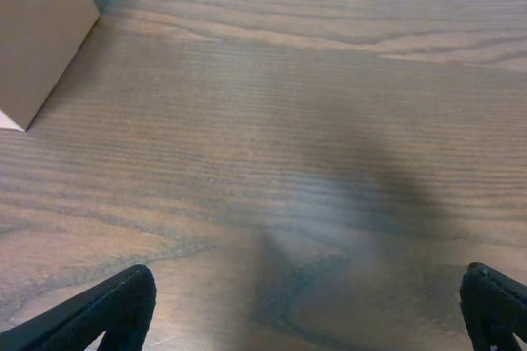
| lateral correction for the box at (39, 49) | Left. |
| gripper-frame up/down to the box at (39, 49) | Up by 5.9 cm. |
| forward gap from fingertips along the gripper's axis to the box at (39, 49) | 16.7 cm. |
